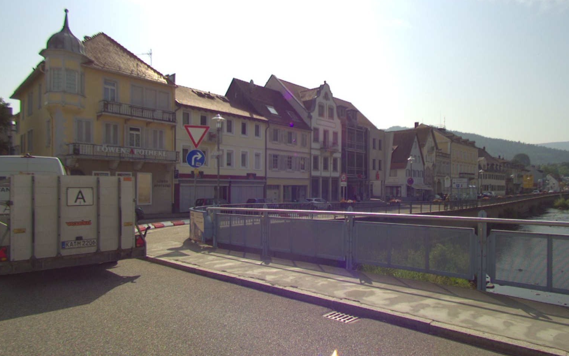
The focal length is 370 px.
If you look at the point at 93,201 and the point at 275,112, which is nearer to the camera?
the point at 93,201

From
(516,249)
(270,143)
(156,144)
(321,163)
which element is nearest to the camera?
(516,249)

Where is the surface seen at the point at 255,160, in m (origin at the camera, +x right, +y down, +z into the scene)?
(-2.97, -1.74, 39.68)

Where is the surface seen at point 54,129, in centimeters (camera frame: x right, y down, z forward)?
(-1574, -319, 2618)

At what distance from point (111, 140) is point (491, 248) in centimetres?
2819

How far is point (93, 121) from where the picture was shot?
27365 mm

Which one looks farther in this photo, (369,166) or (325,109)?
(369,166)

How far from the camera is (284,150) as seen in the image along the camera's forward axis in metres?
42.7

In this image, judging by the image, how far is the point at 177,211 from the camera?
3231 centimetres

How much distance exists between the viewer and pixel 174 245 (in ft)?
33.3

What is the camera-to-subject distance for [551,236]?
4.56 m

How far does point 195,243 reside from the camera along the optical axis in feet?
33.6

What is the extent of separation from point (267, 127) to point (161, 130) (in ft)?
41.6

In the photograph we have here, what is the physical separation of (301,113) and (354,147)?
11.7 meters

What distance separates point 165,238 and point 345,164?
4300cm

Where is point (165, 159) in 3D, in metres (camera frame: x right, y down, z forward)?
(-9.37, -1.42, 30.03)

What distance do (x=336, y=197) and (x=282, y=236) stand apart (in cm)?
4397

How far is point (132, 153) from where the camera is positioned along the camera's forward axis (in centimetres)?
2771

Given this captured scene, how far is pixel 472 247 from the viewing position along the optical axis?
206 inches

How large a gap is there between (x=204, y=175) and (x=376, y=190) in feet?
145

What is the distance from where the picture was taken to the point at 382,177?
60.6m

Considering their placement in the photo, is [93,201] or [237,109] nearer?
[93,201]

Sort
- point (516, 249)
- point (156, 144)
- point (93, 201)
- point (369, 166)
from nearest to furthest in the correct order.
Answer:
point (516, 249), point (93, 201), point (156, 144), point (369, 166)
